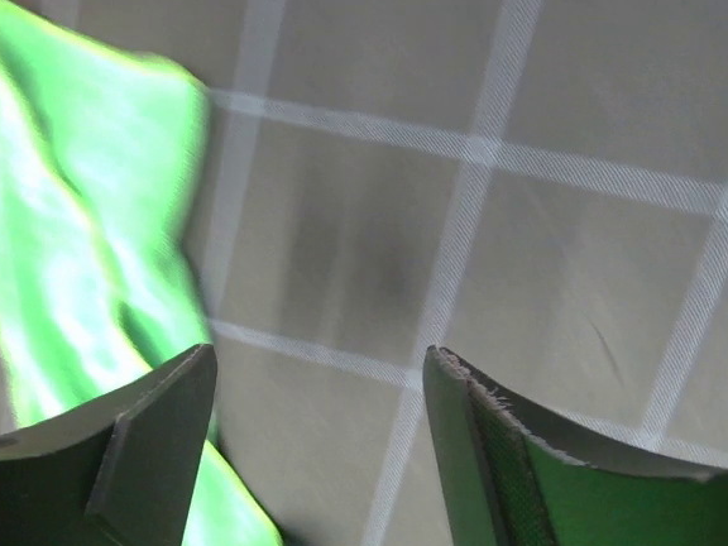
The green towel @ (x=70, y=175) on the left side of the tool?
yes

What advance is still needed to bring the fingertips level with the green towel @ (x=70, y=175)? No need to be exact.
125 mm

